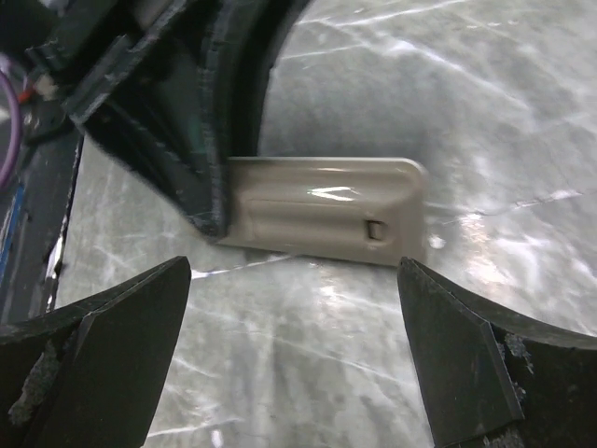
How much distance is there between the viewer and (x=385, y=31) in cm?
22.5

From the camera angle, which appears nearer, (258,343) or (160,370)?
(160,370)

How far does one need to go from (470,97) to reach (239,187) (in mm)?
128

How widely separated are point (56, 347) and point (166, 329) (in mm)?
56

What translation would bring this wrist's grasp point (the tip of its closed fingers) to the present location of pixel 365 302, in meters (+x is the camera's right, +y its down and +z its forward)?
(0.034, 0.020, 0.025)

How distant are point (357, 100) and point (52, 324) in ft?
0.61

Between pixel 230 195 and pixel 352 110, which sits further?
pixel 352 110

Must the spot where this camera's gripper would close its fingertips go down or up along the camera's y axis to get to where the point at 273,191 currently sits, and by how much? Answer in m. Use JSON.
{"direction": "up", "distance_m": 0.032}

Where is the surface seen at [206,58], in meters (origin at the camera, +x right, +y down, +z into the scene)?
(-0.034, -0.056, 0.125)

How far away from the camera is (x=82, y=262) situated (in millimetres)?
259

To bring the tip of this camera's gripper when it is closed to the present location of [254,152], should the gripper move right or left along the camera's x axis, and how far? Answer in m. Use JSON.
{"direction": "left", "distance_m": 0.020}

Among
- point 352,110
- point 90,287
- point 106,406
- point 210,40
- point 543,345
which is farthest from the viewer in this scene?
point 90,287

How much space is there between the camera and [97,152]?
0.30m

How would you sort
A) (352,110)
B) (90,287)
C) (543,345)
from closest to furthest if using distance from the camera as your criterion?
(543,345), (352,110), (90,287)

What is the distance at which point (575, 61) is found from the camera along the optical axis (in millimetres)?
175

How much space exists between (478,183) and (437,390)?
4.14 inches

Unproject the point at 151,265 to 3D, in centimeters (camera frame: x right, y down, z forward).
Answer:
(-9.8, 2.8, 23.2)

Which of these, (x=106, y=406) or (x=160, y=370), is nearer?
(x=106, y=406)

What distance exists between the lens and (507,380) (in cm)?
6.7

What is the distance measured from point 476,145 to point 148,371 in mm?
171

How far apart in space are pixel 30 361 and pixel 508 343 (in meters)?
0.09

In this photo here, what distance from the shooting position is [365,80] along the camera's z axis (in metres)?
0.22

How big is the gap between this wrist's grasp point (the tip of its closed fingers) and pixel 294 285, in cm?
4.4

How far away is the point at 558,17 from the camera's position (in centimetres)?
18.6

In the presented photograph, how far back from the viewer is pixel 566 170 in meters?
0.16

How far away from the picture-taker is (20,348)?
0.06 m

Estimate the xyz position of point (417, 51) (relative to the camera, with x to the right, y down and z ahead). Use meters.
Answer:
(0.065, -0.099, 0.211)
